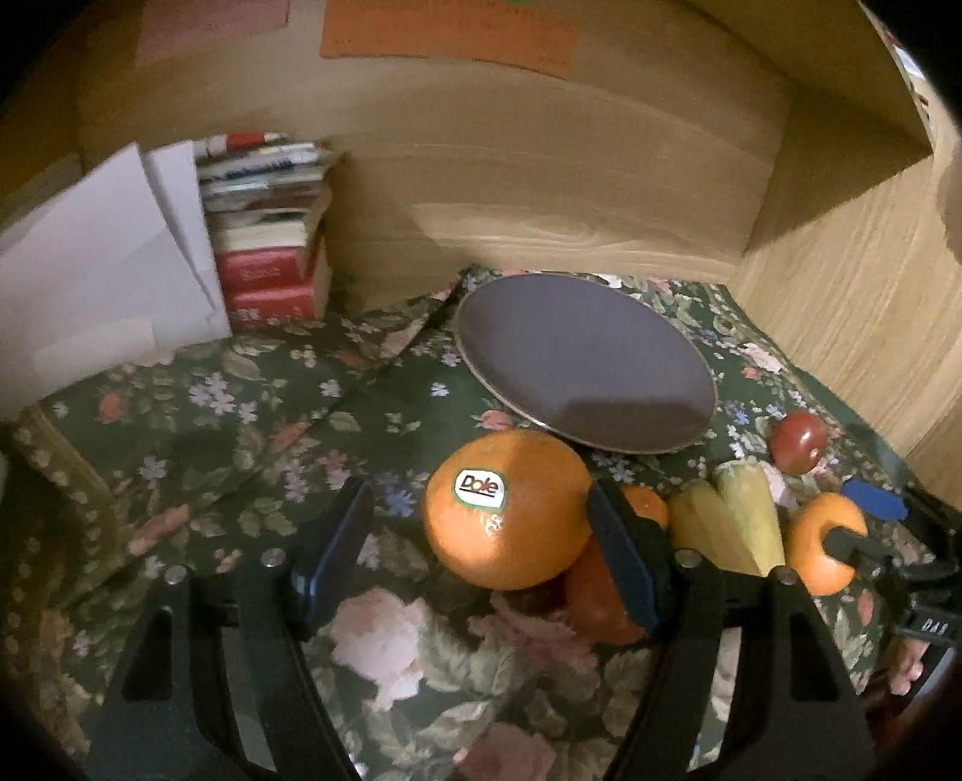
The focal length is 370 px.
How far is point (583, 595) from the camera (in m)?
0.116
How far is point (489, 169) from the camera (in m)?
0.282
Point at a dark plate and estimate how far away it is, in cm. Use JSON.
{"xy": [572, 354], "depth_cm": 25.9}
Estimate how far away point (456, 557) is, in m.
0.116
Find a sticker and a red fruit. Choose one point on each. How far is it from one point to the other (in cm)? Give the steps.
Sticker: pixel (475, 486), depth ≈ 11.7 cm
Red fruit: pixel (793, 456), depth ≈ 18.9 cm
Gap across the image ≈ 22.4 cm
Depth gap = 18.9 - 11.7 = 7.2 cm
Straight-line distance = sqrt(gap across the image^2 + depth gap^2) = sqrt(22.4^2 + 7.2^2) = 23.5 cm
